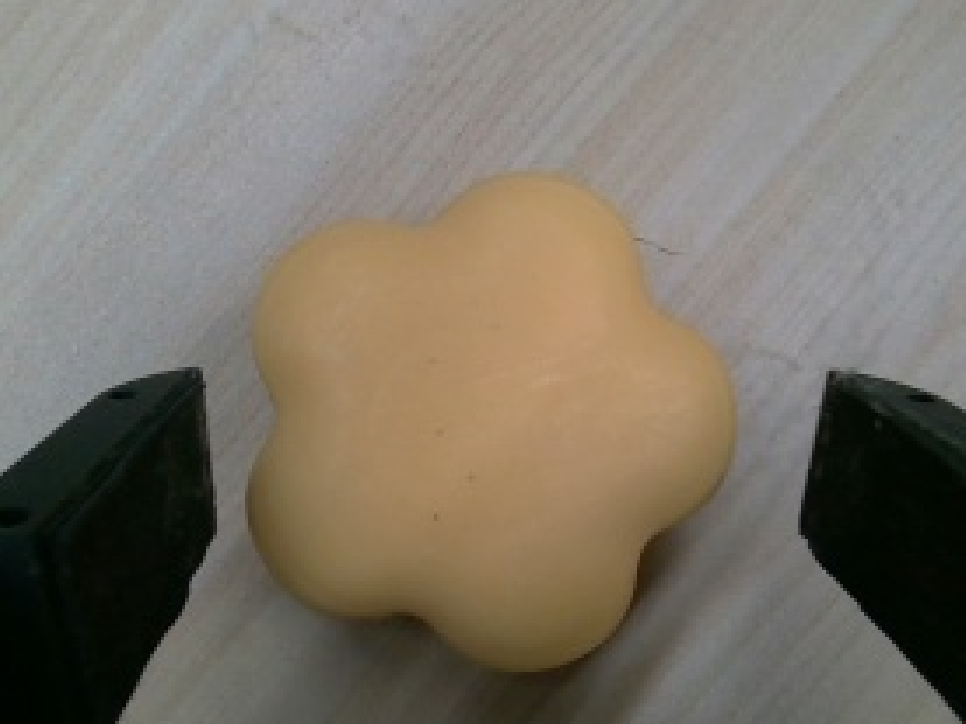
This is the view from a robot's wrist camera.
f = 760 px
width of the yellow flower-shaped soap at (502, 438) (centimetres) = 5.7
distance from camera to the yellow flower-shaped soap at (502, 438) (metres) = 0.091
